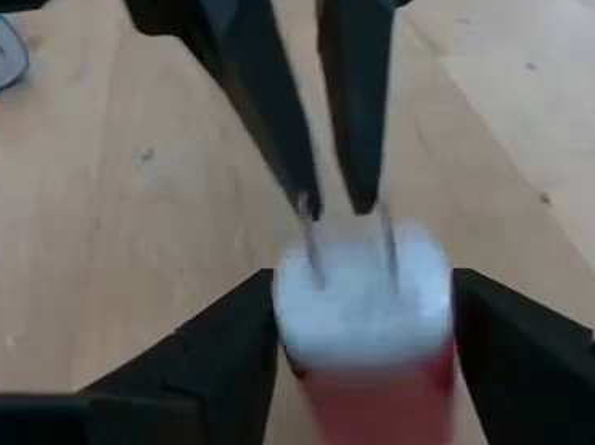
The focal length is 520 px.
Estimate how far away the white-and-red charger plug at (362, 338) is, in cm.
8.6
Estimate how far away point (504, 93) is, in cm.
21.3
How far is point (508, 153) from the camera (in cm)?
18.6
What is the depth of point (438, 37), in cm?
24.7
